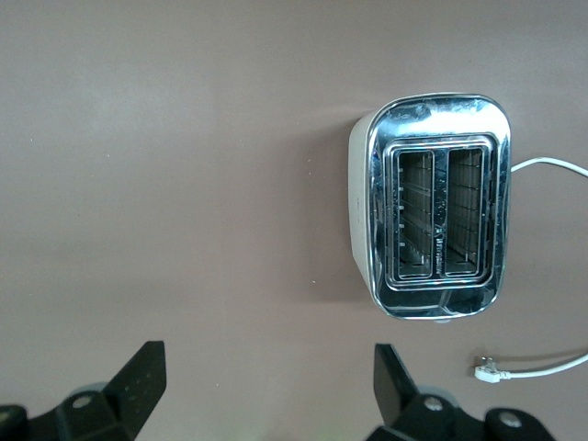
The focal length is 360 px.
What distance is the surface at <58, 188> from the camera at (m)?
0.554 m

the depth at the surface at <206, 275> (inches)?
22.8 in

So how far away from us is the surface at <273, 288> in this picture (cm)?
58.5 cm

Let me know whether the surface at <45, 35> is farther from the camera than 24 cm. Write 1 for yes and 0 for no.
1

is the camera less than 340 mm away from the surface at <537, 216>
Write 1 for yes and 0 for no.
0

